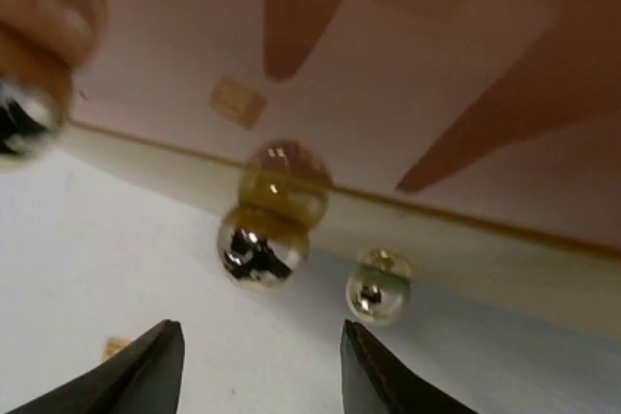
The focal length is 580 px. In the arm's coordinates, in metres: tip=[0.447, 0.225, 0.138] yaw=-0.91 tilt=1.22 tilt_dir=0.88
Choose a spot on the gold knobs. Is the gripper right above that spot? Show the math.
Gold knobs: at (263, 231)
Where the gripper would land: (415, 377)
Error right in the image ~ 0.013 m (measured in the arm's xy plane; from this camera angle, the point appears left of the landing spot)
Error up in the image ~ 0.020 m
Image right, in the arm's axes = (cos(yaw), sin(yaw)) = (cos(-0.91), sin(-0.91)) = (0.614, -0.790)
Image up, in the arm's axes = (-sin(yaw), cos(yaw)) = (0.790, 0.614)
Move = error right * image right + error up * image up = 0.013 * (0.614, -0.790) + 0.020 * (0.790, 0.614) = (0.024, 0.002) m
New position = tip + move = (0.447, 0.225) + (0.024, 0.002) = (0.471, 0.227) m
Length of the move = sqrt(0.024**2 + 0.002**2) = 0.024 m
Lined up (within 0.02 m)? 0.024 >= 0.02, so no
